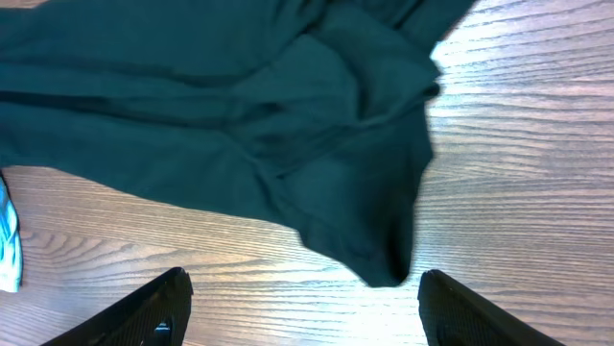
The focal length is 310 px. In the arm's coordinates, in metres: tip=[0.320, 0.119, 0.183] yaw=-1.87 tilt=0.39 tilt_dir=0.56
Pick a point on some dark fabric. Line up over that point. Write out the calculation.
Dark fabric: at (233, 107)
Spot straight below the gripper: (368, 176)
Gap right in the image ≈ -0.128 m
Gap up in the image ≈ 0.059 m
Image right, in the arm's axes = (cos(yaw), sin(yaw)) = (cos(-1.87), sin(-1.87)) = (-0.295, -0.956)
Image up, in the arm's axes = (-sin(yaw), cos(yaw)) = (0.956, -0.295)
Move = gap right × image right + gap up × image up = -0.128 × (-0.295, -0.956) + 0.059 × (0.956, -0.295) = (0.094, 0.105) m
New position = tip + move = (0.320, 0.119) + (0.094, 0.105) = (0.414, 0.224) m
Length of the move = √(0.094² + 0.105²) = 0.141 m
Lined up before moving (within 0.02 m)? 0.141 ≥ 0.02, so no
